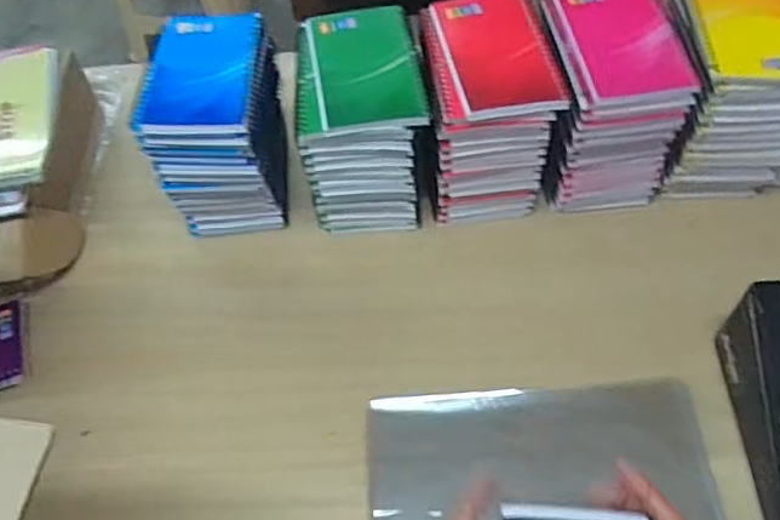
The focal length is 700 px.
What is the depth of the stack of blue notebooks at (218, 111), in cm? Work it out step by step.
Edge pixels: (205, 15), (205, 237)
Actual size ≈ 19.9 cm
Apparent size = 237 - 15 = 222 px
Depth = focal length * actual size / apparent size = 700 * 19.9 / 222 = 62.7 cm
